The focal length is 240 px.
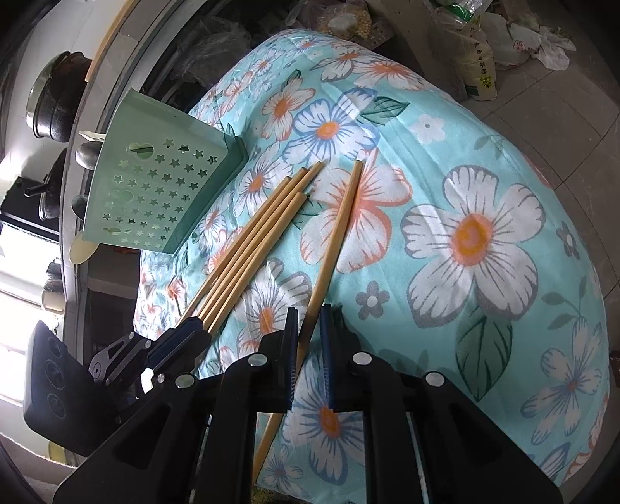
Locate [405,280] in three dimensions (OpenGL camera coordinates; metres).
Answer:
(0.042, -0.011, -0.097)

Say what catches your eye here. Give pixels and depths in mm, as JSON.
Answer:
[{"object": "single chopstick", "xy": [340, 216], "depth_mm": 126}, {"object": "green star-pierced utensil holder", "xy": [155, 193], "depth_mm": 208}, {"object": "floral cloth", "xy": [464, 232], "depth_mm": 83}]

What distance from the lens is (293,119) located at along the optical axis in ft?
0.547

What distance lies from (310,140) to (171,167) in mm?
140

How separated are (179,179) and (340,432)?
0.249 metres

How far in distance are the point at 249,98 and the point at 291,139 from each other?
12.9 centimetres

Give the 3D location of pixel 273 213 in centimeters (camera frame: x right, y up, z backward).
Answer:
(-2.3, 2.9, -15.9)

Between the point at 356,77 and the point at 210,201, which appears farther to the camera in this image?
the point at 210,201

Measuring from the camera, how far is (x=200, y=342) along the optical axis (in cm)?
15.3

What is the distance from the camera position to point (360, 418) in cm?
8.9

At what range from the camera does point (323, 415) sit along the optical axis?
0.329 ft

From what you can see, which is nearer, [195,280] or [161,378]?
[161,378]

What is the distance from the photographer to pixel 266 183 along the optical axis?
17.6 centimetres

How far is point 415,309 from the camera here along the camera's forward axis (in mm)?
90

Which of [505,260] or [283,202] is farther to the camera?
[283,202]

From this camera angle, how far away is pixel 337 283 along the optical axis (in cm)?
12.0

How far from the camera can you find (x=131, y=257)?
930 millimetres

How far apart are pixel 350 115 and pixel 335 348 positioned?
13.2cm
